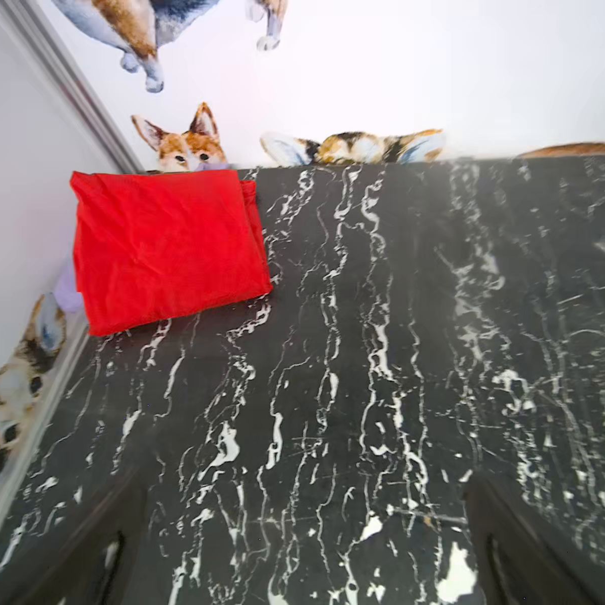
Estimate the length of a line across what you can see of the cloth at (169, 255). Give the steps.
Actual size ≈ 18.8 cm
Opposite edges: (156, 175), (179, 316)
Apparent size = √((179 − 156)² + (316 − 175)²) = 143 px
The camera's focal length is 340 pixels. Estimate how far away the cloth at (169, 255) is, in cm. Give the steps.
Depth = focal length × actual size / apparent size = 340 × 18.8 / 143 = 44.7 cm
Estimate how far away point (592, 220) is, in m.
0.419
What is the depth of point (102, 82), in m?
0.499
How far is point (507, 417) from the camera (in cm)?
33.0
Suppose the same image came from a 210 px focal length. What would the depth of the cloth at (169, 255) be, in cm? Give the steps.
Depth = focal length × actual size / apparent size = 210 × 18.8 / 143 = 27.6 cm
